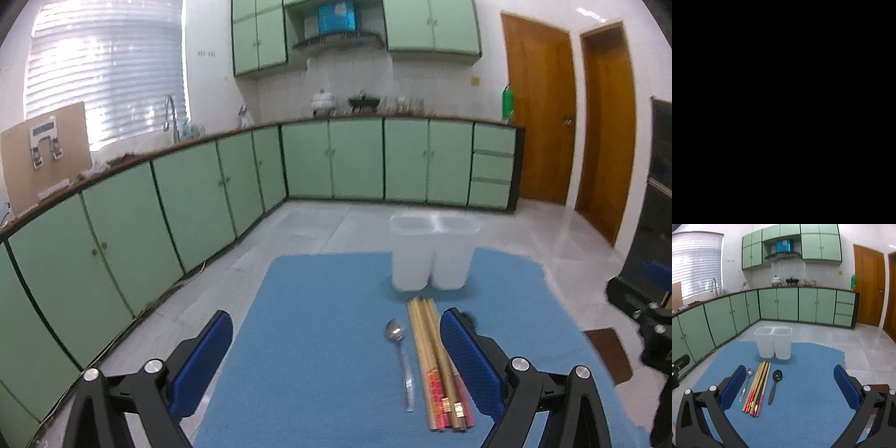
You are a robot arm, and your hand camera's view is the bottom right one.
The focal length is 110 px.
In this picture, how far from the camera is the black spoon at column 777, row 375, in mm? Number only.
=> 360
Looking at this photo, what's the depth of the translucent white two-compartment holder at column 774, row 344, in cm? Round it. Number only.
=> 43
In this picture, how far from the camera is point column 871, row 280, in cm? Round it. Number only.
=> 157
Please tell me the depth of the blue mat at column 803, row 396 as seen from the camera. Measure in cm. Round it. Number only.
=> 28
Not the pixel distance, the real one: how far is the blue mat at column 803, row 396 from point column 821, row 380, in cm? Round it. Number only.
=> 9
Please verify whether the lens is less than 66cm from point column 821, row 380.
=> yes
